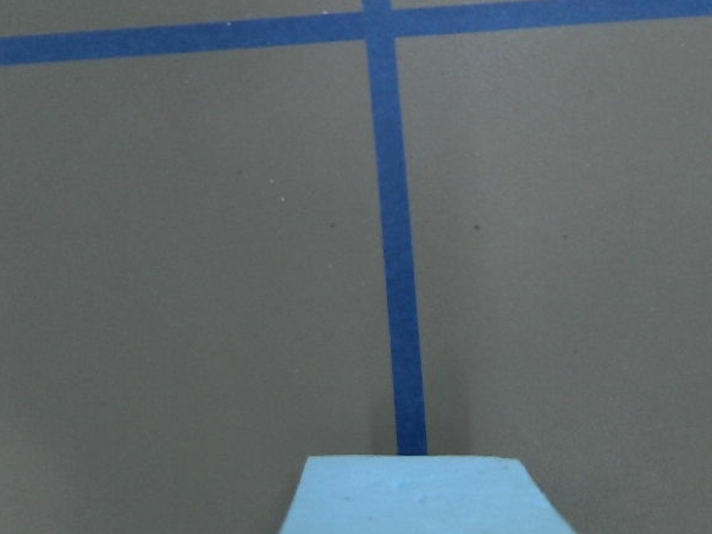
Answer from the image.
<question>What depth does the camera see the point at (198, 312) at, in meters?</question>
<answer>0.19 m.</answer>
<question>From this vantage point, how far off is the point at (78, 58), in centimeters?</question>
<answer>20 cm.</answer>
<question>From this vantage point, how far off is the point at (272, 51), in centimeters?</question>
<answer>20 cm.</answer>
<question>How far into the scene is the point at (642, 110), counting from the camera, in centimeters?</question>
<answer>20 cm.</answer>
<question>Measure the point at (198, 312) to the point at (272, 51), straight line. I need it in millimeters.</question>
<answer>94 mm.</answer>
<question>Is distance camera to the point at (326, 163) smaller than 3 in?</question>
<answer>No.</answer>
